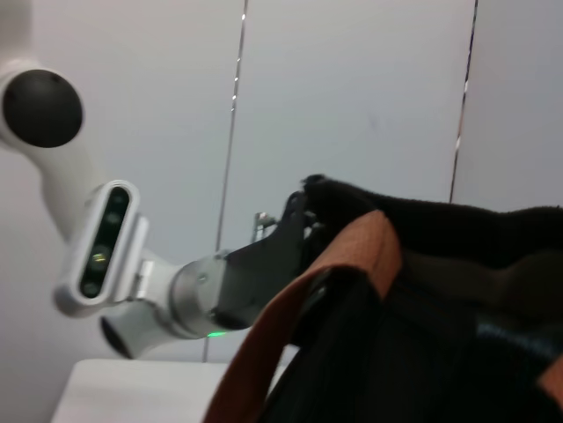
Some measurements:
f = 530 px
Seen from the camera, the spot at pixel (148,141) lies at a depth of 806 mm.
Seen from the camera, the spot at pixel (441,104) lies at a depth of 907 mm.
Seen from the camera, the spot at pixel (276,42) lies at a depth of 837 mm.
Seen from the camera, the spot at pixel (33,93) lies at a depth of 367 mm.
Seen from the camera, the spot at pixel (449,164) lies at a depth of 920 mm.
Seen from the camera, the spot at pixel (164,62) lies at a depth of 802 mm.
